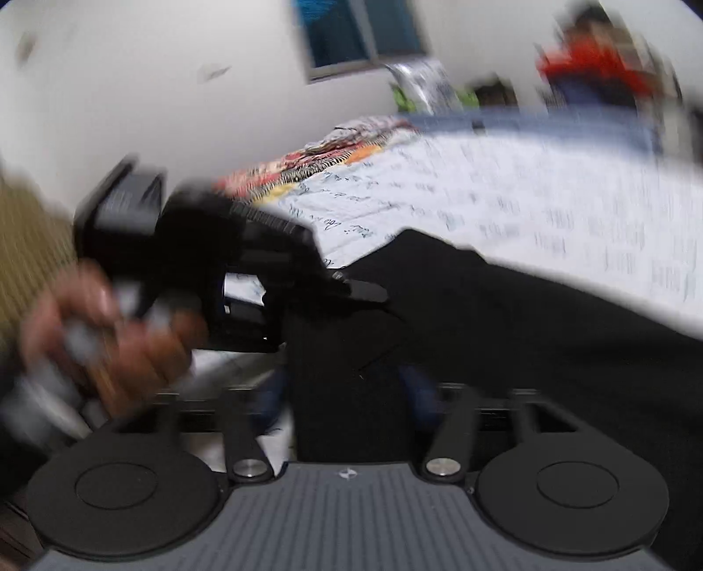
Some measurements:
Distance of the spot at pixel 511,141 from the lens (meters)? Answer in a sentence. The z-distance from the camera to the spot at pixel 511,141 is 0.64 m.
between the spot at pixel 594,243 and the spot at pixel 610,323 which is further from camera
Answer in a sentence. Comparing how far the spot at pixel 594,243 and the spot at pixel 610,323 are from the camera, the farther is the spot at pixel 594,243.
How much larger is the depth of the spot at pixel 349,80 than that of the spot at pixel 172,138 (meters)? Answer in a sentence. The spot at pixel 349,80 sits deeper in the scene than the spot at pixel 172,138, by 0.39 m.
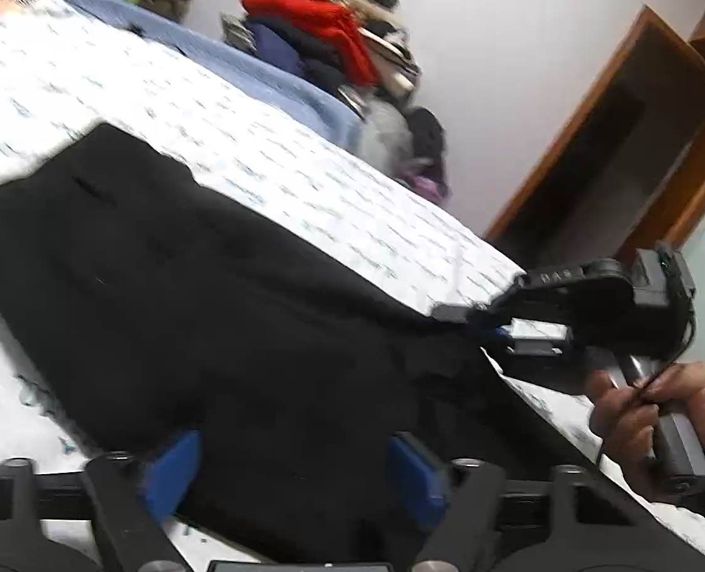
Distance of the spot at pixel 202,402 from the lens (meters)? Answer in a sentence. The z-distance from the camera to the spot at pixel 202,402 is 0.17 m.
between the spot at pixel 314,446 and the spot at pixel 634,455 which is further from camera
Answer in a sentence. Comparing how far the spot at pixel 314,446 and the spot at pixel 634,455 are from the camera, the farther is the spot at pixel 634,455.
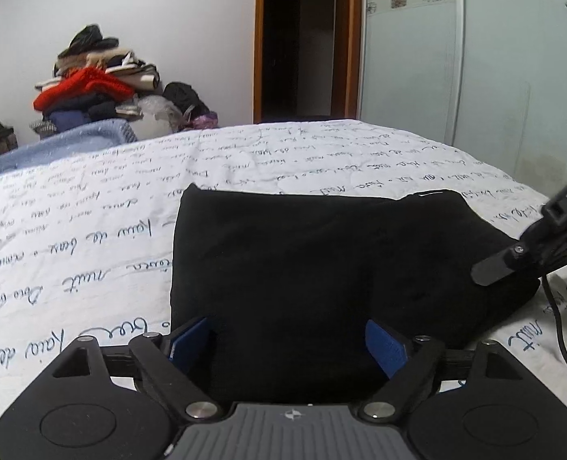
Distance of the spot at pixel 259,104 from the lens (meters)? Answer in a sentence. The z-distance from the camera to the spot at pixel 259,104 is 2.53 m.
between the spot at pixel 236,217 and the spot at pixel 296,114 which is further from camera
Answer in a sentence. Comparing how far the spot at pixel 236,217 and the spot at pixel 296,114 are from the camera, the farther is the spot at pixel 296,114.
